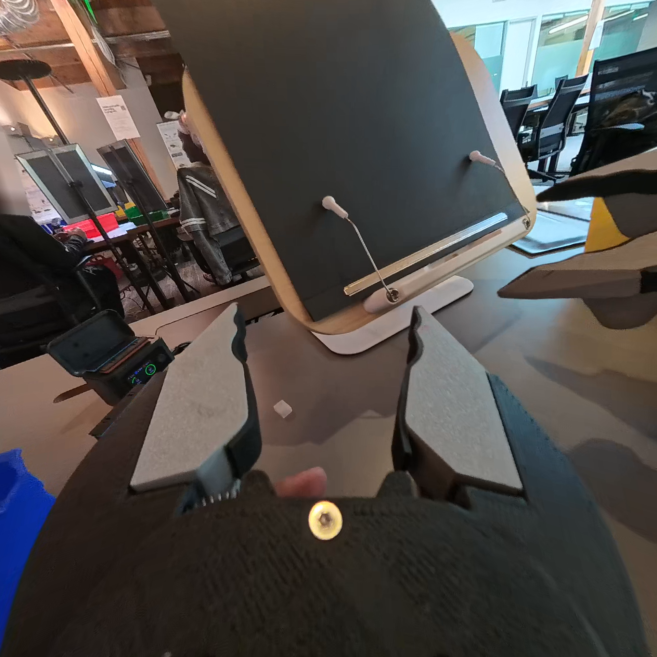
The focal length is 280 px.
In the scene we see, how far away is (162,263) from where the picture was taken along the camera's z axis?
281.2 cm

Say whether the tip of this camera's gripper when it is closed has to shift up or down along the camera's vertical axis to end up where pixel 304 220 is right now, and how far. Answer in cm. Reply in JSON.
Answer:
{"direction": "up", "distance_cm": 7.0}

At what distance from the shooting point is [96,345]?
316mm

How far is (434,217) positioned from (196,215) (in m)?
1.553

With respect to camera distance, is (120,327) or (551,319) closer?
(551,319)

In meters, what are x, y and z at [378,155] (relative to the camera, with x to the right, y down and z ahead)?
(0.045, -0.154, 0.246)

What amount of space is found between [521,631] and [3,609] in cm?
19.4

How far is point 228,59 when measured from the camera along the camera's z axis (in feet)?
0.677

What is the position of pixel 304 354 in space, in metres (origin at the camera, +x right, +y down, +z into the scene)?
(-0.028, 0.031, 0.328)

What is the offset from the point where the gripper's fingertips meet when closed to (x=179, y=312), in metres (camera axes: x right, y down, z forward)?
(-0.269, -0.014, 0.346)

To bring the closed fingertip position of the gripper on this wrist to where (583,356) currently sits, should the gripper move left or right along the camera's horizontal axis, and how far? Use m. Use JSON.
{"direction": "right", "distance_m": 0.230}

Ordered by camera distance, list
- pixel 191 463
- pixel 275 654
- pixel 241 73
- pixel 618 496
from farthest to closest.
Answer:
pixel 241 73 > pixel 618 496 > pixel 191 463 > pixel 275 654

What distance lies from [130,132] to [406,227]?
4.973 m

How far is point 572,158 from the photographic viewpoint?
3.469 m

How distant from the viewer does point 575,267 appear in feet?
0.496

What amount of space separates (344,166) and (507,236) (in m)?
0.175

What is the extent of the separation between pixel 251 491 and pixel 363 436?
0.183 m

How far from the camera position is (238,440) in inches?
2.68

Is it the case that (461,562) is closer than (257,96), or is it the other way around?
(461,562)

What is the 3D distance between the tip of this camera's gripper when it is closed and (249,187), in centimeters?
11.6

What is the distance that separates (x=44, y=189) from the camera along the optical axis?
4.265ft

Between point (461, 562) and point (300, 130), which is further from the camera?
point (300, 130)

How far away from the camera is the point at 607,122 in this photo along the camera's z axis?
1.504 m

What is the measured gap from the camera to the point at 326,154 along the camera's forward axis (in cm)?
22.7

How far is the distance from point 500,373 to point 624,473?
9.7cm

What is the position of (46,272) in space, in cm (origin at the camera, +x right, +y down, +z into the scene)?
(-144.9, -28.6, 141.8)

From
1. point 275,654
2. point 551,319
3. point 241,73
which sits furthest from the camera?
point 551,319
